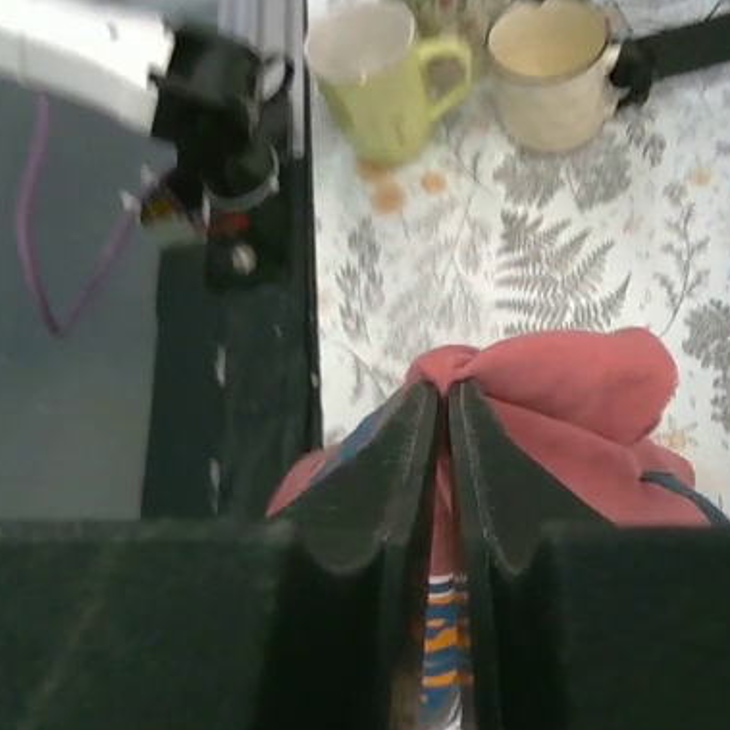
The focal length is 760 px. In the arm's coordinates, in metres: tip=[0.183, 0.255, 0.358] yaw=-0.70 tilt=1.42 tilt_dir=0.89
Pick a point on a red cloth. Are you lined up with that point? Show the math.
Red cloth: pixel (578, 397)
Going straight down, the gripper lands at: (548, 637)
Gap right in the picture: about 0.027 m
Gap up in the picture: about 0.006 m
Picture right, in the arm's axes = (cos(yaw), sin(yaw)) = (cos(-0.70), sin(-0.70)) = (0.765, -0.644)
Picture up, in the arm's axes = (-sin(yaw), cos(yaw)) = (0.644, 0.765)
Move = gap right * picture right + gap up * picture up = 0.027 * (0.765, -0.644) + 0.006 * (0.644, 0.765) = (0.025, -0.013) m
New position = tip + move = (0.183, 0.255) + (0.025, -0.013) = (0.208, 0.242) m
Length of the move = sqrt(0.025^2 + (-0.013)^2) = 0.028 m
Lined up (within 0.02 m)? 0.028 >= 0.02, so no
